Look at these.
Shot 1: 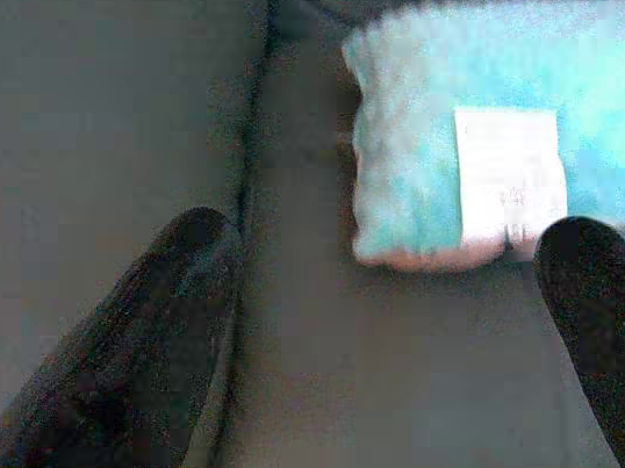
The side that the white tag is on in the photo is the right.
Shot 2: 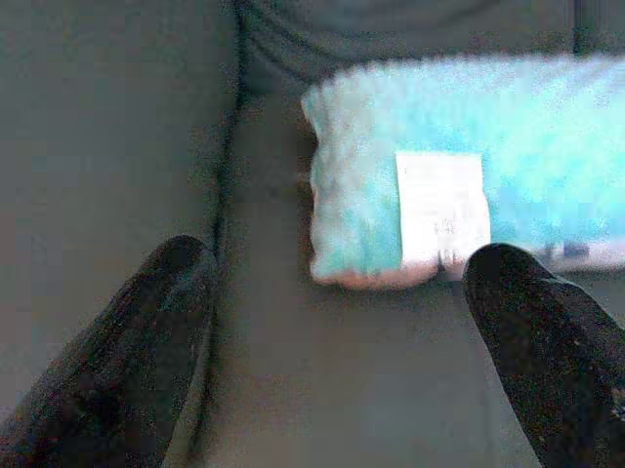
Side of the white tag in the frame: right.
